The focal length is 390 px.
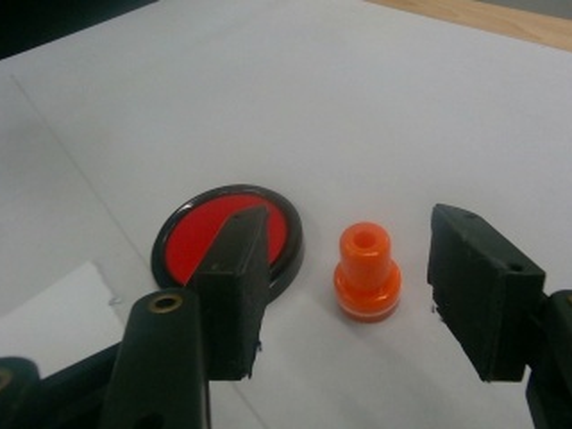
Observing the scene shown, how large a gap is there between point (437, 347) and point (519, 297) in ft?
0.26

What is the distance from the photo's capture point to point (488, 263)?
0.07 meters

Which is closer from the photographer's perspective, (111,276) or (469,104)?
(111,276)

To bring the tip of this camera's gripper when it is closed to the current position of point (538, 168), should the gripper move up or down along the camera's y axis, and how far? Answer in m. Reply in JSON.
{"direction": "up", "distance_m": 0.030}

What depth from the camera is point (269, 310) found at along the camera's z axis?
163mm

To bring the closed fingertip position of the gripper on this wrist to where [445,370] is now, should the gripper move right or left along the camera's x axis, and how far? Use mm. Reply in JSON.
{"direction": "right", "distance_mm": 39}

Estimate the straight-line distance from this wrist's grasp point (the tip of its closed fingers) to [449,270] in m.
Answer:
0.03

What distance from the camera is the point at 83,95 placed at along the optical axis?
0.33 m

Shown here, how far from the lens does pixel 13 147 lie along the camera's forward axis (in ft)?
0.95

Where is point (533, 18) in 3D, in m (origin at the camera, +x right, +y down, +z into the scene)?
(0.227, -0.180, 0.337)

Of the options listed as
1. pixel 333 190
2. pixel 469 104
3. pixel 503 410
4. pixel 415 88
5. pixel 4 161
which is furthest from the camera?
pixel 4 161

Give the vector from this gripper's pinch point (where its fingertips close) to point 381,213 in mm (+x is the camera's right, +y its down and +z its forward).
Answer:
(29, -7, 76)

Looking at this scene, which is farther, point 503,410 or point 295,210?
point 295,210

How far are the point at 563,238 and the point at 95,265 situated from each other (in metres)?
0.22

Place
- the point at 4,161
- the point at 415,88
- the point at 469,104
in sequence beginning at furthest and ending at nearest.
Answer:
the point at 4,161
the point at 415,88
the point at 469,104

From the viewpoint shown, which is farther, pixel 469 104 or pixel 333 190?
pixel 469 104

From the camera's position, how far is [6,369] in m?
0.06

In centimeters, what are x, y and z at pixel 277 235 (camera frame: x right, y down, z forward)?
(-0.3, 0.9, 17.4)

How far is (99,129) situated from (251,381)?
22.3 cm

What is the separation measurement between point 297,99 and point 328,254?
13.7 centimetres

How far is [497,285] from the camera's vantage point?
2.70 inches

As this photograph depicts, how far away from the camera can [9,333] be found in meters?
0.18

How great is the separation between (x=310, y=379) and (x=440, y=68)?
0.758 feet

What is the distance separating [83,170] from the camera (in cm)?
25.5

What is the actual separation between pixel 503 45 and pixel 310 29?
162 millimetres

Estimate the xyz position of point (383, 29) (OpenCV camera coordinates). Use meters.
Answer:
(0.083, -0.158, 0.325)

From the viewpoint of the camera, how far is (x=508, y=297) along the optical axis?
0.222ft
